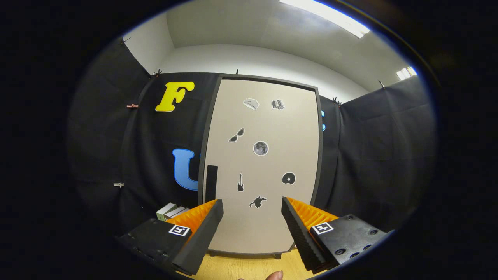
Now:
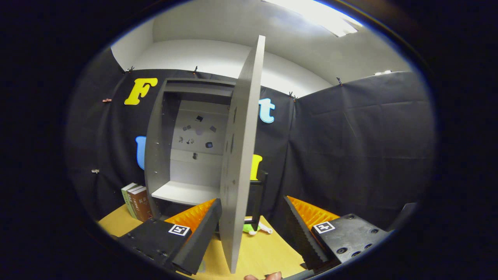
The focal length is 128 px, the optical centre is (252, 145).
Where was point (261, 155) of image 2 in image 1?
hidden
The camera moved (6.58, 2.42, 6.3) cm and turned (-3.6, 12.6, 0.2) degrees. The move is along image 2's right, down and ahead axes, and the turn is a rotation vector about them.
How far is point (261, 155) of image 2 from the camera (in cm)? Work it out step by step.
In image 1: hidden, so can't triangulate
Estimated depth ≈ 139.0 cm
